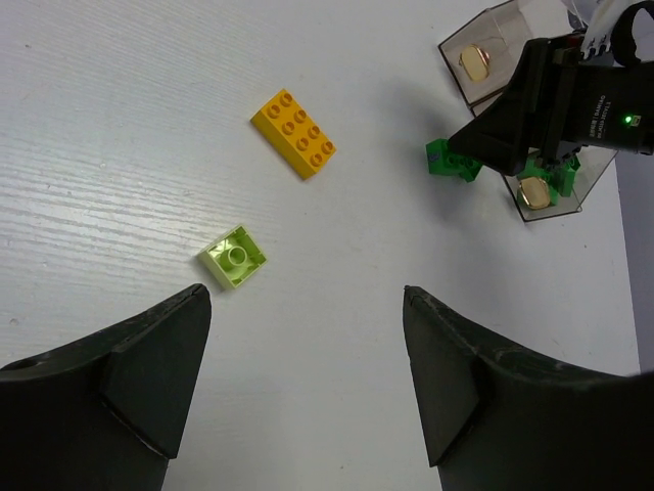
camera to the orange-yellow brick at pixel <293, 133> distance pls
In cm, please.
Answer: 30.7 centimeters
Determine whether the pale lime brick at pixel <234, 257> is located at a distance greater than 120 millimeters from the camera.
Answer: yes
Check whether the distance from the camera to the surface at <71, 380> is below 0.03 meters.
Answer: no
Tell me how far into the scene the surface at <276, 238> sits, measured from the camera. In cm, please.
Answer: 30.7 centimeters
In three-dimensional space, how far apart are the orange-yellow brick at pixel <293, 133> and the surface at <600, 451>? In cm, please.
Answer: 28.7 centimeters
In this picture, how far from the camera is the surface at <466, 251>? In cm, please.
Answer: 42.5 centimeters
